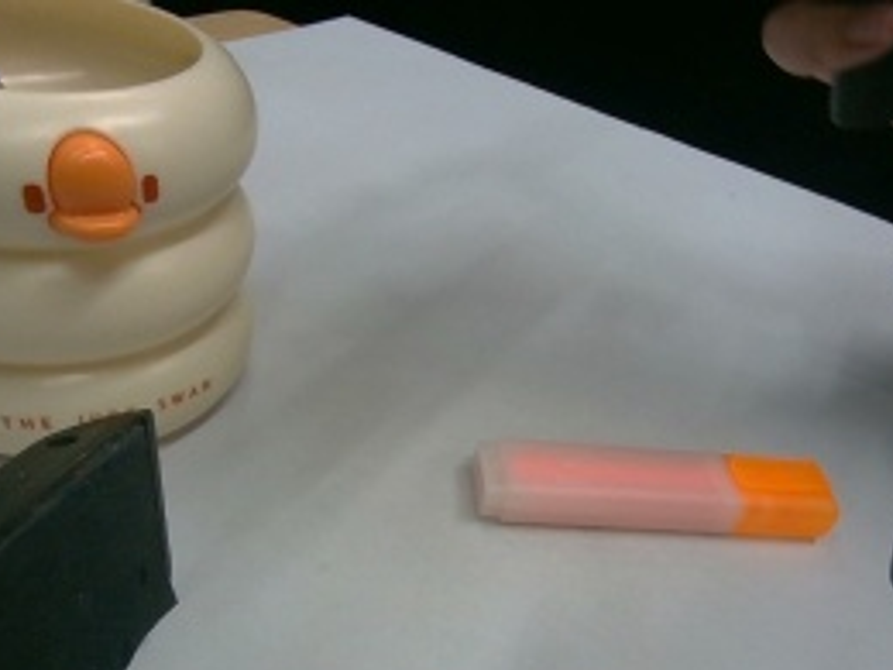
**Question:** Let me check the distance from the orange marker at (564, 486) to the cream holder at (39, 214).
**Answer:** They're about 148 mm apart.

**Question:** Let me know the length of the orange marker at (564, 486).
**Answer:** About 113 mm.

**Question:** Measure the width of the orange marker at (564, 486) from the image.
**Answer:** Something like 24 mm.

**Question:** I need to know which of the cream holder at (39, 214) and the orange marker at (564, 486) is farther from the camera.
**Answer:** The orange marker is more distant.

